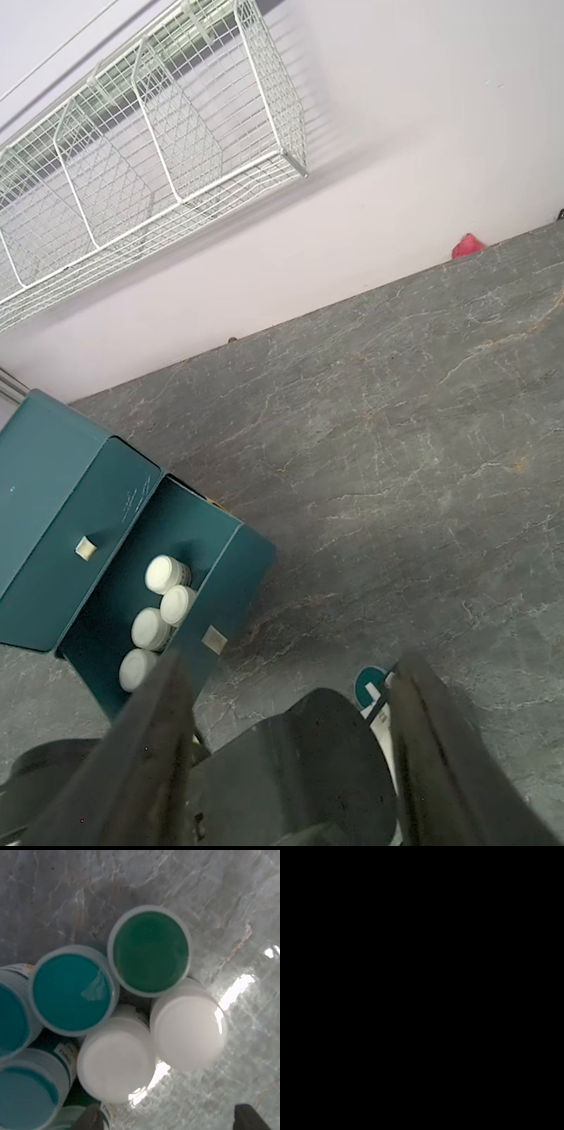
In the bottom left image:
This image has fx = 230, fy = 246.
the green can at x=150, y=951_width - 3.2 centimetres
the paint cans at x=72, y=990 width - 3.3 centimetres
